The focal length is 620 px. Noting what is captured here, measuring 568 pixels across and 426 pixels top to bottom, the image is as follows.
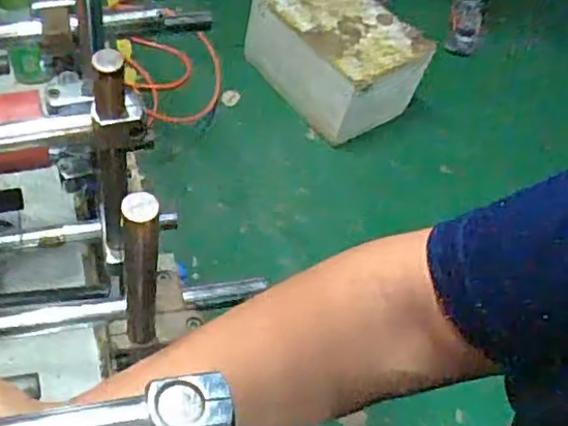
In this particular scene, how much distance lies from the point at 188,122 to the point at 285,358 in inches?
59.56

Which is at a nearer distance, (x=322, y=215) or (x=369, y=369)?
(x=369, y=369)

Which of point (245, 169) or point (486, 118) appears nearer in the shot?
point (245, 169)

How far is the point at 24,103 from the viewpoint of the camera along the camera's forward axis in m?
0.605

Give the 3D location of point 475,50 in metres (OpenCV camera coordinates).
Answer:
(0.584, -0.511, 2.232)

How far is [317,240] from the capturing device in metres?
2.092

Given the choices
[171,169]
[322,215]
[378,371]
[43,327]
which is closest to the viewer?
[378,371]

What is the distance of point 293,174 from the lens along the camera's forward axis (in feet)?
6.617

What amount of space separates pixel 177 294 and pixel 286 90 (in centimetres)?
147.2

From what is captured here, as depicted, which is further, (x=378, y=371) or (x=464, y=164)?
(x=464, y=164)

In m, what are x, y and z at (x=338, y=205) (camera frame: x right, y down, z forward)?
(0.166, -0.022, 2.128)

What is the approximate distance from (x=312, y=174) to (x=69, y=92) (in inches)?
57.23

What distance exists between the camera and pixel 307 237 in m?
2.069

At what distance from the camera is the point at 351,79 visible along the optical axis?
189.4 centimetres

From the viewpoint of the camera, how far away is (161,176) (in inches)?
76.43

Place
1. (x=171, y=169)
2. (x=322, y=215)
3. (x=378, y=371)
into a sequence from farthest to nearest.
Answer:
(x=322, y=215) → (x=171, y=169) → (x=378, y=371)

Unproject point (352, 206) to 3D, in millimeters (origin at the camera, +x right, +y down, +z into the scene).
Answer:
(212, -18, 2162)

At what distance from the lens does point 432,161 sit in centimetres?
224.2

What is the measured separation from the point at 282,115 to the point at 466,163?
67.5 centimetres

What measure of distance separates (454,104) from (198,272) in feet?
3.299

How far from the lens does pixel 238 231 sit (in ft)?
6.483

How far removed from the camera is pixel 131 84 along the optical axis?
2.019 m

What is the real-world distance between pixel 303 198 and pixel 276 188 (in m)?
0.100
